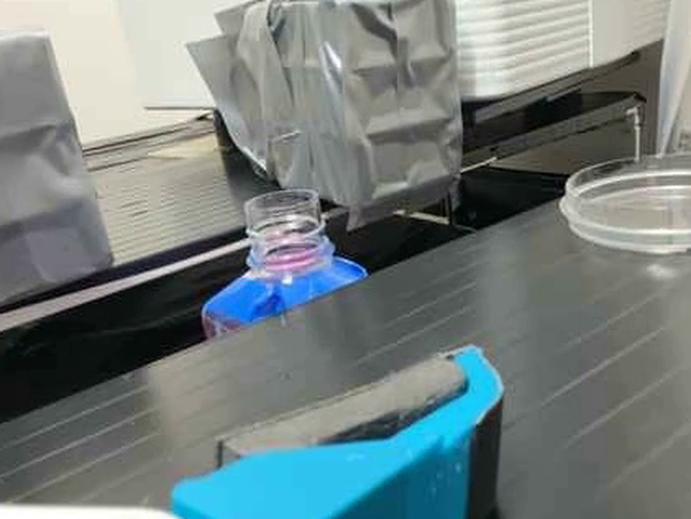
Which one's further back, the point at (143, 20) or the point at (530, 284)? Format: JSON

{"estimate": "point at (143, 20)"}

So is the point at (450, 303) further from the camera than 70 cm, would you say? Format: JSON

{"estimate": false}

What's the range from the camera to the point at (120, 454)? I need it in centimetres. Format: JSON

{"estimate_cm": 20.7}

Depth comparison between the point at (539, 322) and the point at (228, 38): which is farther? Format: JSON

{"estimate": "point at (228, 38)"}

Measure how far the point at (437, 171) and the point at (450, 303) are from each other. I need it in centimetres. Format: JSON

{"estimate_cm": 19.0}

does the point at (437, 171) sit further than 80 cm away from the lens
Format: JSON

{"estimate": false}

